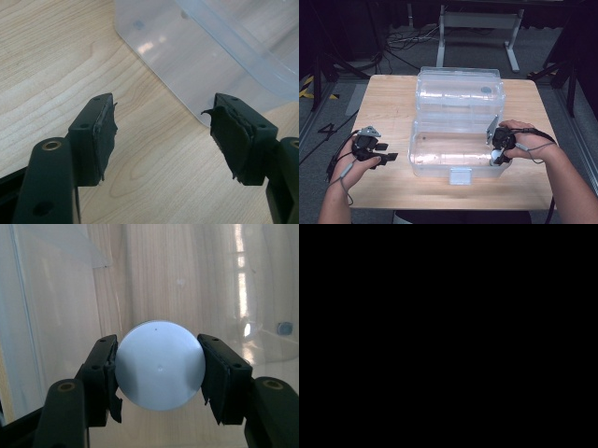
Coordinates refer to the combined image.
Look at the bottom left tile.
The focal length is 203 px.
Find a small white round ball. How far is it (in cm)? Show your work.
Position in the image: (158, 365)
Endpoints: (160, 321), (160, 410)
Span in pixels = 410 - 321 = 89 px
Physical span: about 3.9 cm
Depth = focal length * physical span / span in pixels = 203 * 3.9 / 89 = 8.9 cm
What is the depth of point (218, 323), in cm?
16.1
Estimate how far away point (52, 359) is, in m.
0.174
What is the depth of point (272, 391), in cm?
6.4
